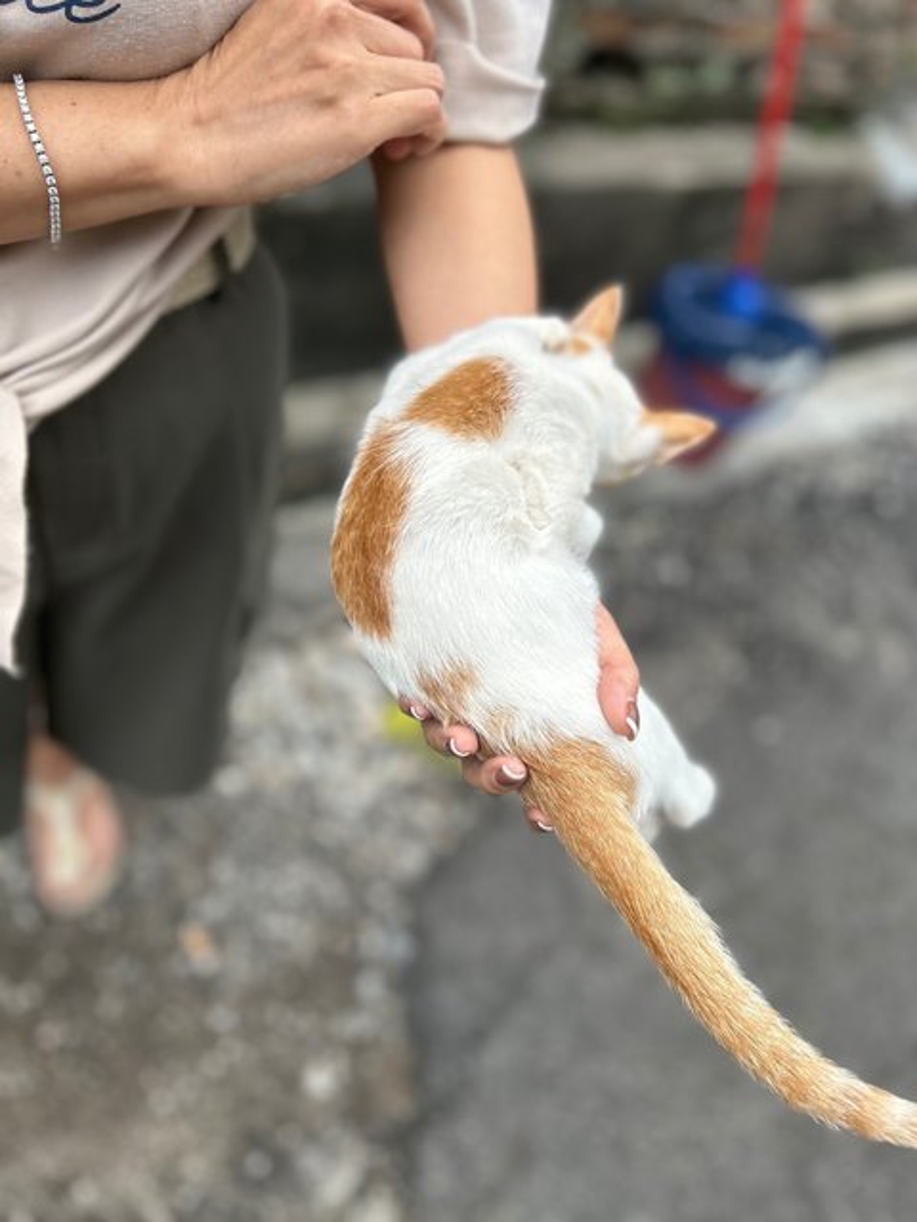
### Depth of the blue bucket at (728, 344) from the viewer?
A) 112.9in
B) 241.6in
A)

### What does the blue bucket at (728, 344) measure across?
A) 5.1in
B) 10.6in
B)

